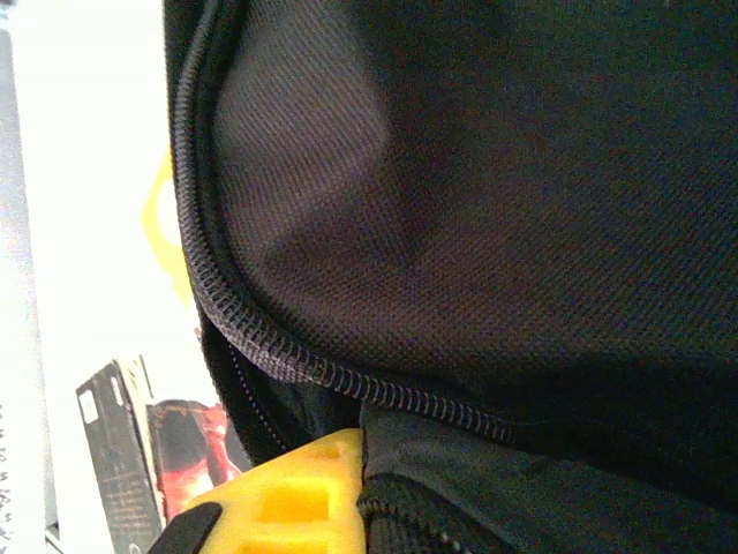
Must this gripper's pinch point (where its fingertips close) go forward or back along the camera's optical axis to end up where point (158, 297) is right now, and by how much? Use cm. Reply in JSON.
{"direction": "forward", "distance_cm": 30.0}

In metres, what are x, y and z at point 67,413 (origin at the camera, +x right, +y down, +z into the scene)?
(-0.376, 0.164, 0.560)

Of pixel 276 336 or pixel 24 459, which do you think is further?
pixel 24 459

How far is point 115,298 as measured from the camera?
448mm

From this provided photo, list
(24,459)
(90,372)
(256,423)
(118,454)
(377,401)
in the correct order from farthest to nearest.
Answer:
(24,459) → (90,372) → (118,454) → (256,423) → (377,401)

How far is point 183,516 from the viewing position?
0.200ft

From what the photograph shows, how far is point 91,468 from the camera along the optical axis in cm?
51.7

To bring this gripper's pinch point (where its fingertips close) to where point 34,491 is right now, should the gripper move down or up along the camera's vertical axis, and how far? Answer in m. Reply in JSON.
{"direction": "down", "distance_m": 0.263}

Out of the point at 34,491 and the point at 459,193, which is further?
the point at 34,491

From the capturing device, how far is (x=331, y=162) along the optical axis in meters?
0.098

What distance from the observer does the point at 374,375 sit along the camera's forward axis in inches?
3.33

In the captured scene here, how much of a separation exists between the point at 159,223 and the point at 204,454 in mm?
189

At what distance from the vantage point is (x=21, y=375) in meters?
0.626

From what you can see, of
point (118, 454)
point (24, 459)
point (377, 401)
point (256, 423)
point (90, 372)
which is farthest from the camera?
point (24, 459)

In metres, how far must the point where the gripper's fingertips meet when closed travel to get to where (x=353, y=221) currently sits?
0.048

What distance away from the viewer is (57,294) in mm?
545

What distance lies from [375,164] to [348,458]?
0.193 feet

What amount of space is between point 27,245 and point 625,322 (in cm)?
75.7

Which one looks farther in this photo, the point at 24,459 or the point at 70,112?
the point at 24,459

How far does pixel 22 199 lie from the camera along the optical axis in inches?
24.49

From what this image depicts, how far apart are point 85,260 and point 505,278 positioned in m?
0.514

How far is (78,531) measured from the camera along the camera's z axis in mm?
568

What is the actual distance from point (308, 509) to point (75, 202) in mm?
536

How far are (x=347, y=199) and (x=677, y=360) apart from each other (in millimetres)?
73

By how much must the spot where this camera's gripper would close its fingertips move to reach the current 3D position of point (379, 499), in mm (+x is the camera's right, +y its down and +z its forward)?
(1, -5, -30)

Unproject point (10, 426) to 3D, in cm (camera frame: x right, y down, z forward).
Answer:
(-49.5, 19.9, 61.9)

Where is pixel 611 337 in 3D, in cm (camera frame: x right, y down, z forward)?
(4.7, 1.1, 8.8)
